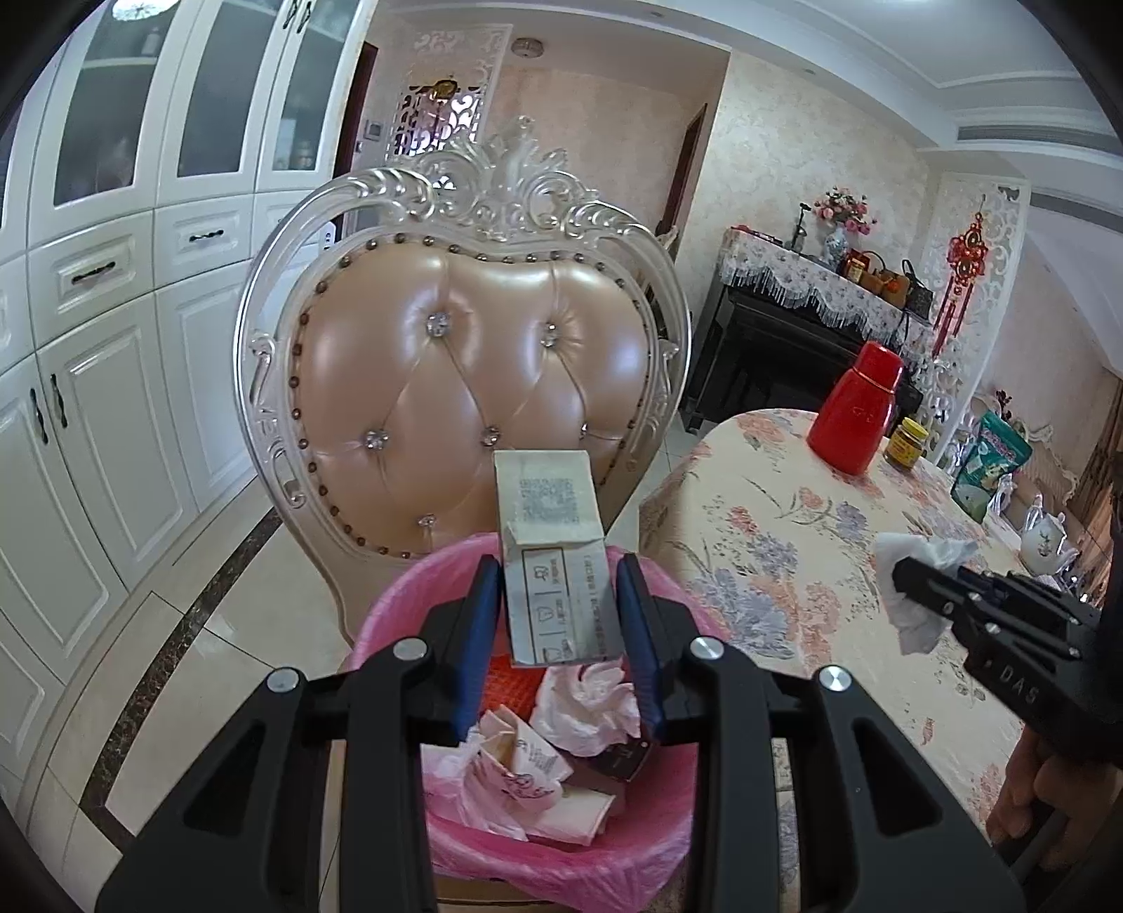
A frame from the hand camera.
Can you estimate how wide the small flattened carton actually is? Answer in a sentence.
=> The breadth of the small flattened carton is about 3.0 centimeters.
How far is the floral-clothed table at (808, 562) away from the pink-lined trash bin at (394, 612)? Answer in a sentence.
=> Measured in 3D, the distance from the floral-clothed table to the pink-lined trash bin is 43.0 centimeters.
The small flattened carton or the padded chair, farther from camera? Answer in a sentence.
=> Measured from the camera, the farther of the small flattened carton and the padded chair is the padded chair.
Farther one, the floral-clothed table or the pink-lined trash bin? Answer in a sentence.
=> In terms of distance to the camera, between the floral-clothed table and the pink-lined trash bin the larger belongs to the floral-clothed table.
